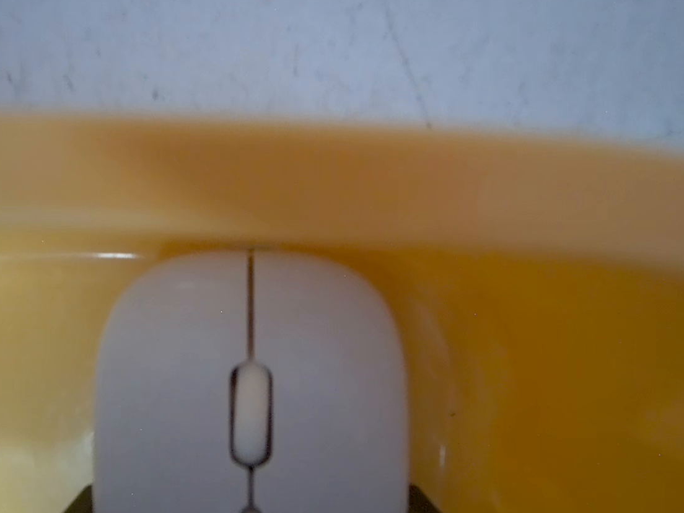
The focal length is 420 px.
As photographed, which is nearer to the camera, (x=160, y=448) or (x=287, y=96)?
(x=160, y=448)

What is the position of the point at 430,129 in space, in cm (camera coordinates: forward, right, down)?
(9.0, 1.7, -2.4)

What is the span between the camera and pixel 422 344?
95 mm

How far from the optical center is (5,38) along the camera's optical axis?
0.070 m

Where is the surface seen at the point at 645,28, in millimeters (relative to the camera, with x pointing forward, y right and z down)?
(94, 56, -40)

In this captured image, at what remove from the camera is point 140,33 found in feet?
0.248

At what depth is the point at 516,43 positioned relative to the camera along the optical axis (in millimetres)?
90

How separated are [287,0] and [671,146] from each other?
0.269 ft

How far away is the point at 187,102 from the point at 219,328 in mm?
43

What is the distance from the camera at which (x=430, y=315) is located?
3.73 inches

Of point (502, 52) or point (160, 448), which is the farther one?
point (502, 52)

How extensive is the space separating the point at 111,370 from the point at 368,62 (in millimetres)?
71

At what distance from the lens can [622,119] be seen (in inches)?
3.82

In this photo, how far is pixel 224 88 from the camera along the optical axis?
8.0 cm

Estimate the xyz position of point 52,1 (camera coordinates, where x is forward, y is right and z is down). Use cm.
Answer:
(7.1, -5.4, -4.5)

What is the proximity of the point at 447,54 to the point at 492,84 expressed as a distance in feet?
0.035

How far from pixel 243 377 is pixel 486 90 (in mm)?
70

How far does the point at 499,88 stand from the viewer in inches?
3.59

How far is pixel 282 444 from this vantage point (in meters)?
0.066

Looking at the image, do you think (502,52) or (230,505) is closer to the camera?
(230,505)

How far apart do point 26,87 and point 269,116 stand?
0.048m
